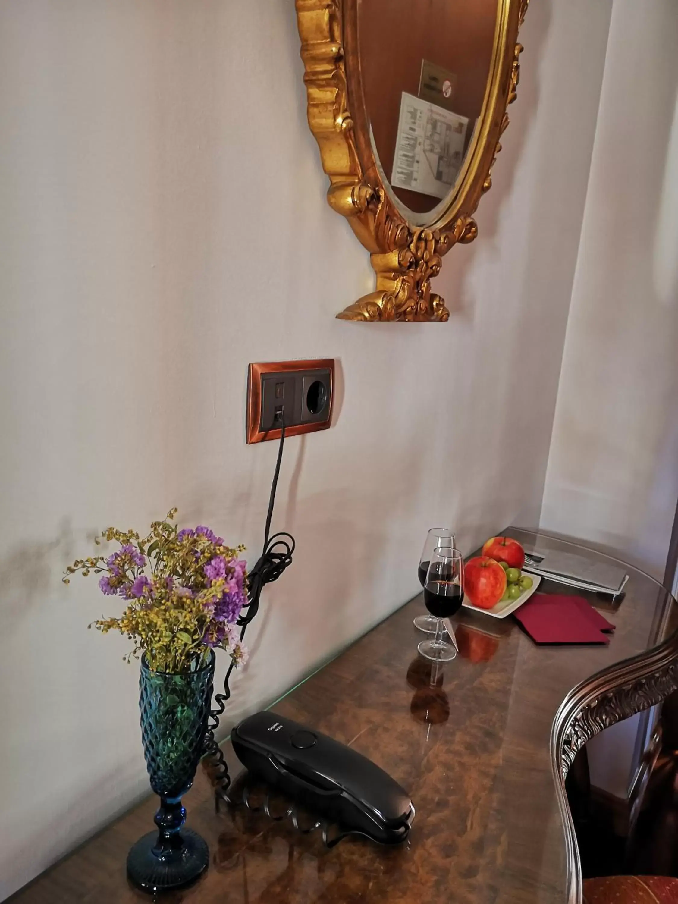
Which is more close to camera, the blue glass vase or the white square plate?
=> the blue glass vase
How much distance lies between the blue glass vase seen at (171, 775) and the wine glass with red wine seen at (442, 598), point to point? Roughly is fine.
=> 0.5 meters
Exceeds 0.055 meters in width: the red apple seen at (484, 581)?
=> yes
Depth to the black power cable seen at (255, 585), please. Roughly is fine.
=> 1.1 meters
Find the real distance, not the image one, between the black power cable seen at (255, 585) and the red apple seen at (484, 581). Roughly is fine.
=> 0.4 meters
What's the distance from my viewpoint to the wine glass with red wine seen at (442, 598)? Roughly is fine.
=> 1.3 meters
